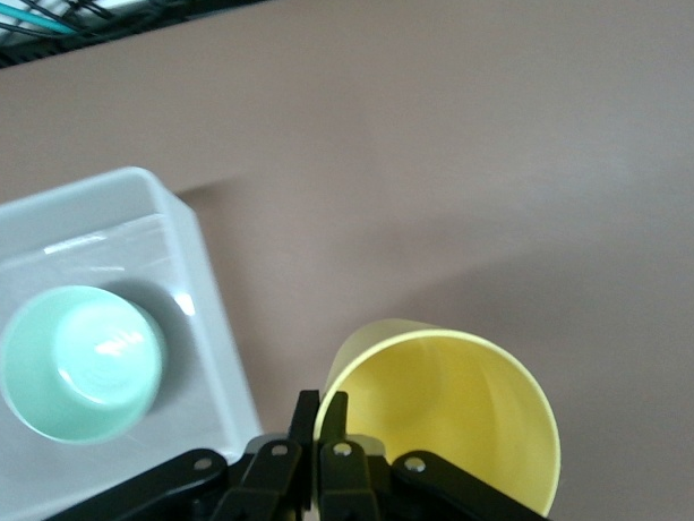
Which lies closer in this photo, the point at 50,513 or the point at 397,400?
the point at 397,400

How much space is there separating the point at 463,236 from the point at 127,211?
278 mm

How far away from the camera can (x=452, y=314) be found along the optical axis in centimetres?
38.2

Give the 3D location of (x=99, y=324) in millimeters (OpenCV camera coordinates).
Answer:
(-213, 55, 375)

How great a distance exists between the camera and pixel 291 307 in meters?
0.378

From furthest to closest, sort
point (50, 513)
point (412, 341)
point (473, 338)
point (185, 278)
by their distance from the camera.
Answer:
point (50, 513) → point (185, 278) → point (412, 341) → point (473, 338)

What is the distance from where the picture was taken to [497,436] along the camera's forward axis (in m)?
0.170

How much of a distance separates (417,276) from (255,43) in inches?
9.71

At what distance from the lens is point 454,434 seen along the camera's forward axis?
190mm

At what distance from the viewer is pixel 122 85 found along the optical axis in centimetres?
37.9

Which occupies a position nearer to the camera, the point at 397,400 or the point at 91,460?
the point at 397,400

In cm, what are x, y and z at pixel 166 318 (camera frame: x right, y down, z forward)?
(-15.5, 5.0, 37.6)

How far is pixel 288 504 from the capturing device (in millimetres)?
98

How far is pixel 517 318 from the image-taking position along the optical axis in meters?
0.383

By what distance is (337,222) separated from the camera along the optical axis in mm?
381

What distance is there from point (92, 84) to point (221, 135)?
0.392 feet

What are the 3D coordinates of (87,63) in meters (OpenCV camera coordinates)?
(-0.223, -0.169, 0.379)

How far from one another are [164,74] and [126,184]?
0.467 feet

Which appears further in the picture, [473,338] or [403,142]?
[403,142]

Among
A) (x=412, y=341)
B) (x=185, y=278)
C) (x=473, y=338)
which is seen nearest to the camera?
(x=473, y=338)

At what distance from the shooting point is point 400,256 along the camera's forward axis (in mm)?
382

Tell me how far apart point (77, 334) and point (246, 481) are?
13.63 inches

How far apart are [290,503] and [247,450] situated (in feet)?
0.088
